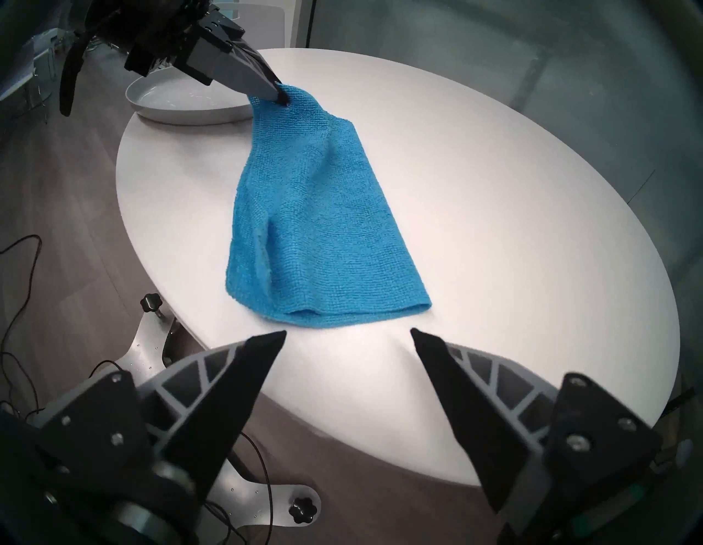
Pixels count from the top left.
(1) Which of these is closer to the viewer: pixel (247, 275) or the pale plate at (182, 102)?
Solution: Pixel (247, 275) is closest.
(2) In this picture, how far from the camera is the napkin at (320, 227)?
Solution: That's 195 mm.
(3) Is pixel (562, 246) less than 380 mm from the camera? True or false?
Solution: true
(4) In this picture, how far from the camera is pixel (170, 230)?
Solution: Somewhere near 171 mm.
